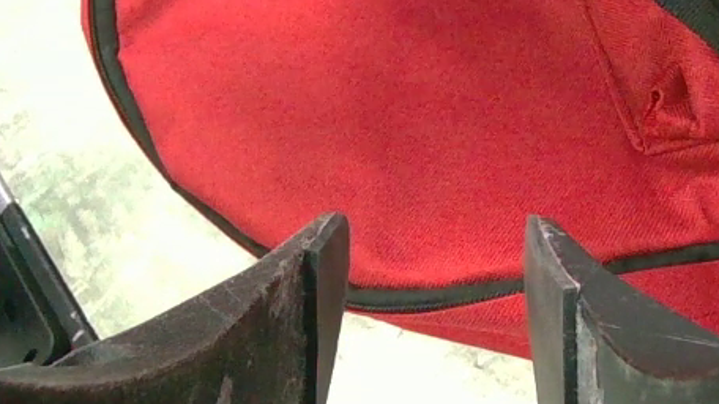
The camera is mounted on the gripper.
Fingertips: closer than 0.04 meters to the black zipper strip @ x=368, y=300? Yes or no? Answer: No.
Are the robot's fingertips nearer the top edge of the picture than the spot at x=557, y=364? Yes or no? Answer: Yes.
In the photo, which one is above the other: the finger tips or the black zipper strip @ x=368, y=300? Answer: The finger tips.
